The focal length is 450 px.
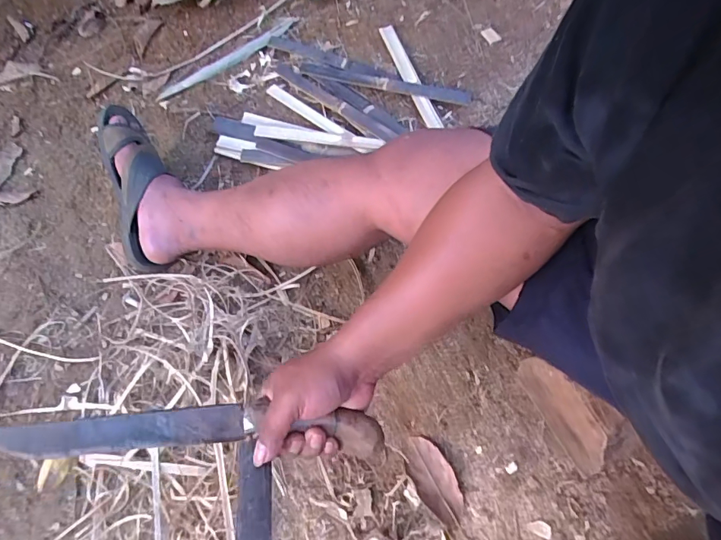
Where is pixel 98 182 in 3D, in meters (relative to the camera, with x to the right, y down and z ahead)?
(-0.468, -0.156, 0.767)

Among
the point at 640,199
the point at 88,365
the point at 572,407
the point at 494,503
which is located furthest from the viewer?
the point at 88,365

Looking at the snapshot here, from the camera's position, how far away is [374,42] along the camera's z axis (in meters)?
0.858

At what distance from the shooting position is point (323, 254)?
0.578 m

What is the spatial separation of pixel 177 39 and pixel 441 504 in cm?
95.0

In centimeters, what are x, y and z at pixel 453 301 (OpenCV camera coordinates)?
(8.0, 2.7, 40.1)

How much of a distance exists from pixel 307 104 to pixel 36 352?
596 mm

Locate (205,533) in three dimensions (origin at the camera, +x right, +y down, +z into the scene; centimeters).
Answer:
(-18.4, 30.9, 54.4)

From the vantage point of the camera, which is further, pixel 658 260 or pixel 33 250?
pixel 33 250

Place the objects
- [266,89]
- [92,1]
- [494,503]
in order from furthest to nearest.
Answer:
[92,1], [266,89], [494,503]

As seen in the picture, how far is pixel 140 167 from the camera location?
2.145 ft

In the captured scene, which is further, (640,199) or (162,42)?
(162,42)

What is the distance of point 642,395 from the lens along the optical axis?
0.303m

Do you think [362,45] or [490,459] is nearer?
[490,459]

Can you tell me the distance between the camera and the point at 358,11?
0.901 m

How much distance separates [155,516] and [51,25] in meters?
1.111

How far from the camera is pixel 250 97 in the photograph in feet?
2.693

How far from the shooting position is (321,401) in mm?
389

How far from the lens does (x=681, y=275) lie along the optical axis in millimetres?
229

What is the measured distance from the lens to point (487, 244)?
1.254 feet

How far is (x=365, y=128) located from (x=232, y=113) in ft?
0.821

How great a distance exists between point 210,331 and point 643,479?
22.73 inches

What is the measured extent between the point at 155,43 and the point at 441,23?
0.602m
